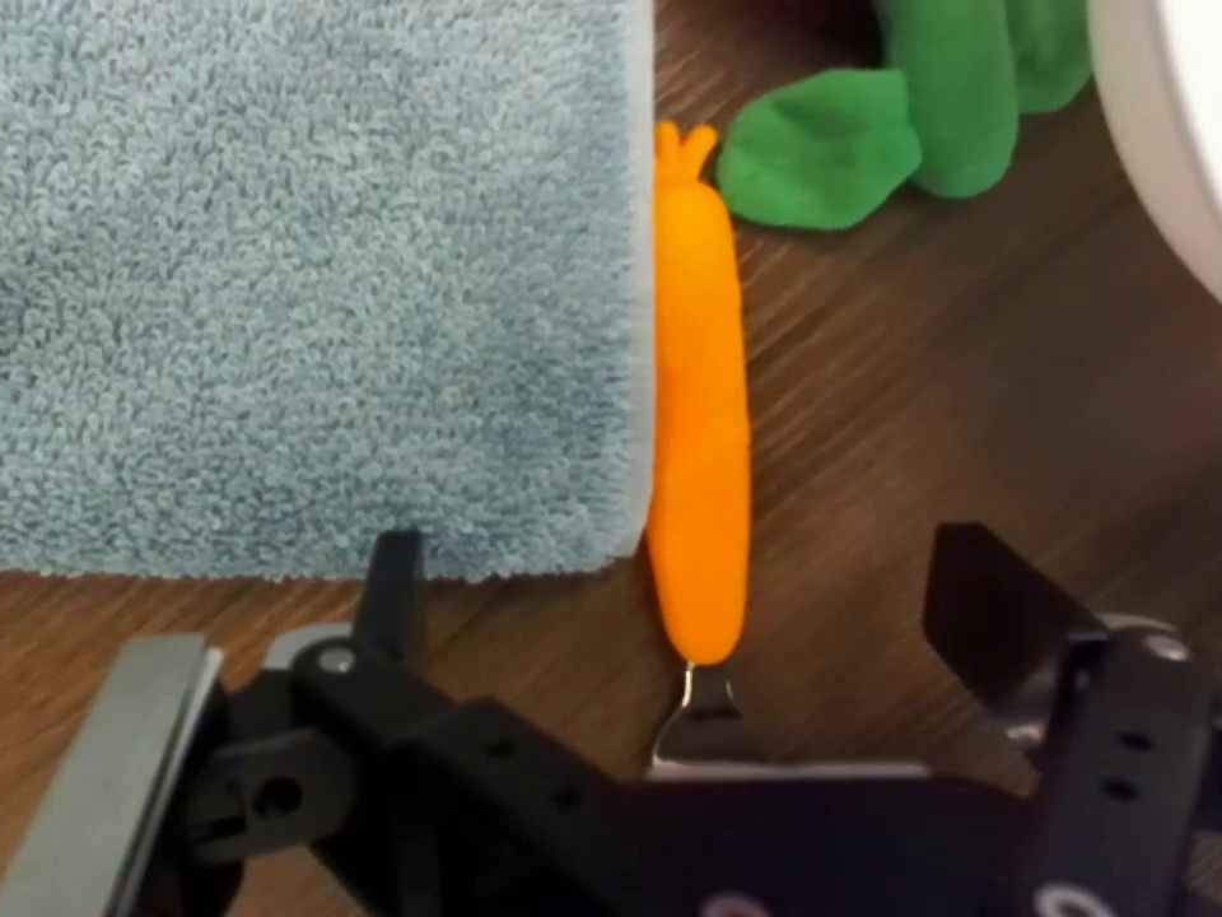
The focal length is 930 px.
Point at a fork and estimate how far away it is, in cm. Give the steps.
Position in the image: (700, 419)
Edges: (695, 128), (705, 760)
Apparent size = √((705 − 695)² + (760 − 128)²) = 632 px
Actual size ≈ 12.5 cm
Distance = focal length × actual size ÷ apparent size = 930 × 12.5 ÷ 632 = 18.4 cm
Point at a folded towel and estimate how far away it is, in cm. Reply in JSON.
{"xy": [213, 280], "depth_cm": 15.7}
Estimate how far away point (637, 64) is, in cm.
15.9
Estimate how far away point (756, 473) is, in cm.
18.8
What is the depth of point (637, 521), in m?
0.169
